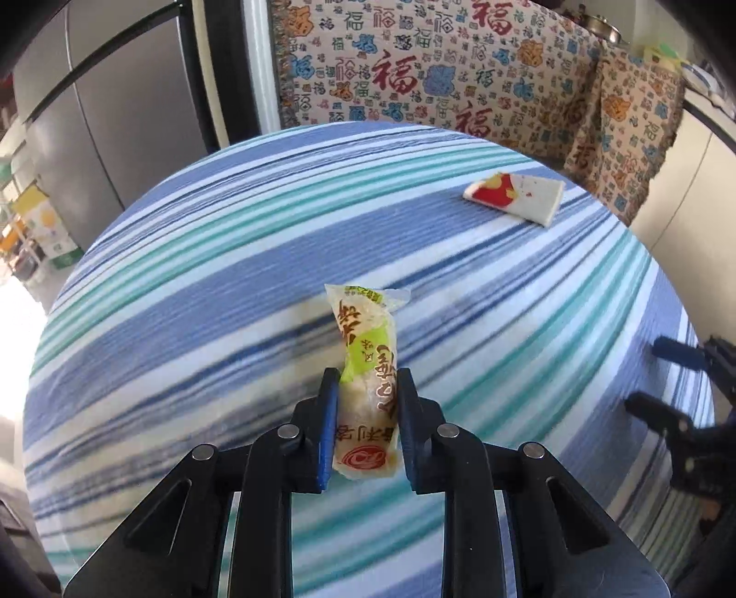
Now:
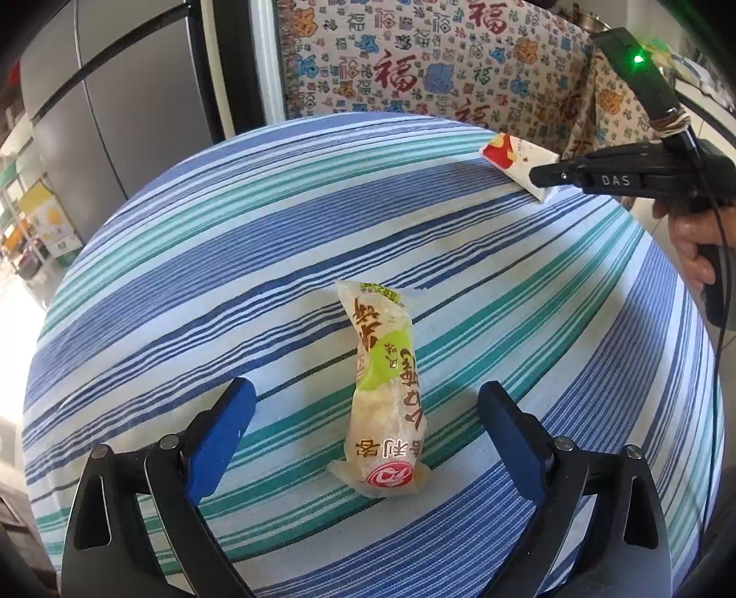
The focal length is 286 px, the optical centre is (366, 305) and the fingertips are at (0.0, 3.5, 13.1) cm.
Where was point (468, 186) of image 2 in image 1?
[467, 217]
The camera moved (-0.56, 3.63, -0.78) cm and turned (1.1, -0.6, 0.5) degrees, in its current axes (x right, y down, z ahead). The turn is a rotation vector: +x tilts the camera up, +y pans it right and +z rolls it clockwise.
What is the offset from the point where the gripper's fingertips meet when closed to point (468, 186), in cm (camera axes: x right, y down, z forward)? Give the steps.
Same point in image 1: (467, 217)
Lens distortion: too large to triangulate
Depth by eye ≈ 22.2 cm
Right of the camera ≈ 9.0 cm
Down from the camera ≈ -10.4 cm
Offset = (right, down, depth) - fingertips = (9.0, -10.4, 22.2) - (0.0, 3.5, 13.1) = (9.0, -13.9, 9.1) cm
Is that point where the fingertips would close? no
